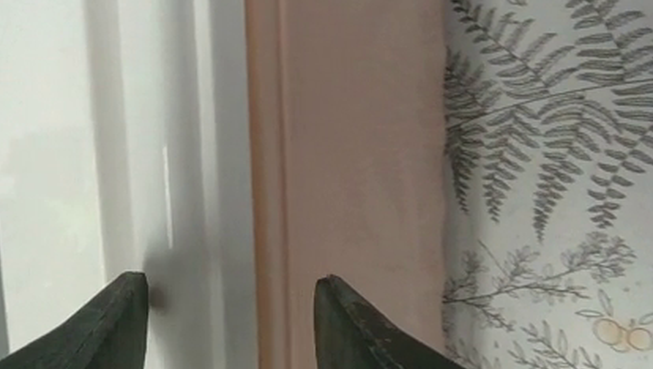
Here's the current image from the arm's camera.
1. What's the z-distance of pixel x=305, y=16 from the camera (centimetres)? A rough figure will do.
19 centimetres
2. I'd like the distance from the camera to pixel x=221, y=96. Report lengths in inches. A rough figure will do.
5 inches
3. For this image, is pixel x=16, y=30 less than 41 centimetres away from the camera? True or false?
true
